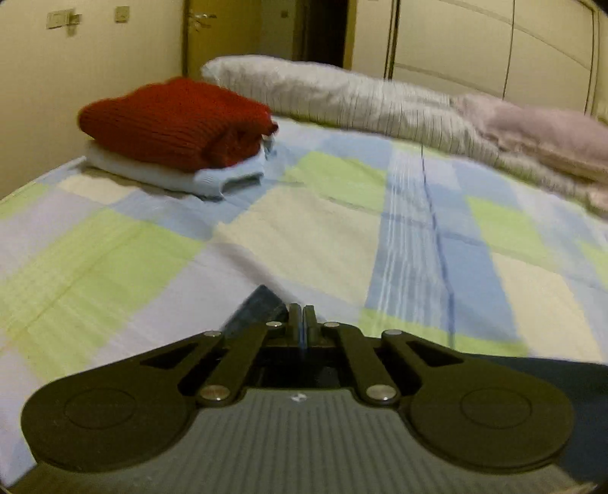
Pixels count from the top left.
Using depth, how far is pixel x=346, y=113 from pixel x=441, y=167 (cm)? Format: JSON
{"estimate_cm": 30.4}
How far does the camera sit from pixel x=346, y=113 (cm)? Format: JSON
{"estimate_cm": 69.2}
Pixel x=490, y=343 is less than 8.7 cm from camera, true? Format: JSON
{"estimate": false}
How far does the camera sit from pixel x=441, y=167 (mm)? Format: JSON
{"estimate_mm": 526}
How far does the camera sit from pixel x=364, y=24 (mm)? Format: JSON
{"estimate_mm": 1800}
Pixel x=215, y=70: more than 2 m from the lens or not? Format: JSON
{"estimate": false}
